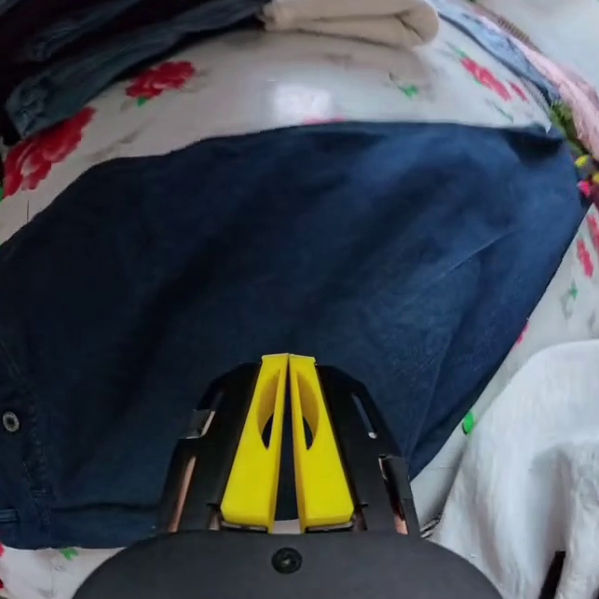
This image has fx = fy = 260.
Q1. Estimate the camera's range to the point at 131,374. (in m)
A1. roughly 0.175 m

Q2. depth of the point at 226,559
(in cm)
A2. roughly 3.4 cm

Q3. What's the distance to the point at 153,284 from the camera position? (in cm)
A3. roughly 18.5 cm

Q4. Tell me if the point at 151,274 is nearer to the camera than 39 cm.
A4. yes

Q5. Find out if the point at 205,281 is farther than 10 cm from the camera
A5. yes

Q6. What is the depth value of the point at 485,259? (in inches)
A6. roughly 9.2 in

